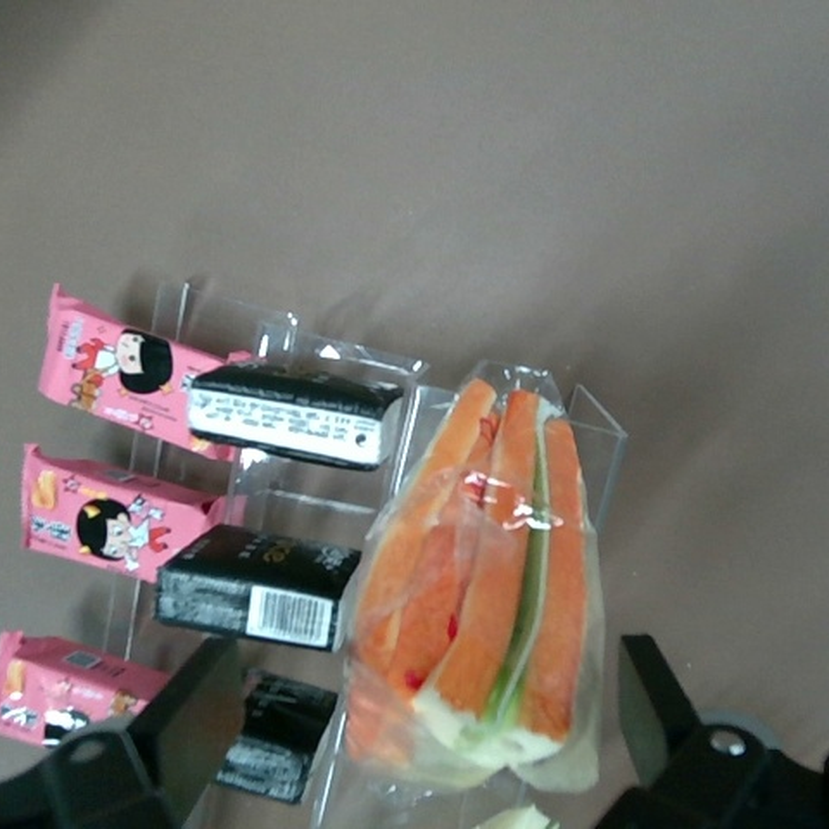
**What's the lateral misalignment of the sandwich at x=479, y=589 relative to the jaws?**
right 0.4 in

